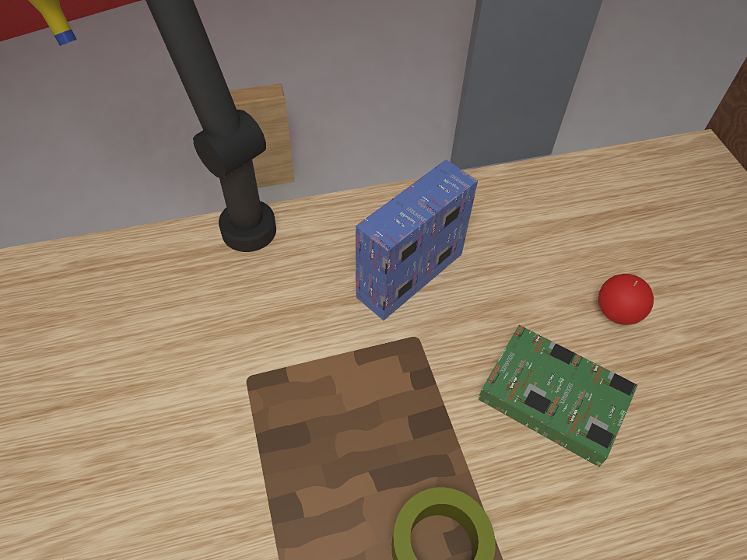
Point (297, 65) sits 272.6 cm from the camera.
The Euclidean distance from point (201, 138) to the box at (412, 238) measures 30.9 cm.
In camera coordinates, the book at (559, 395) has a depth of 81.6 cm.
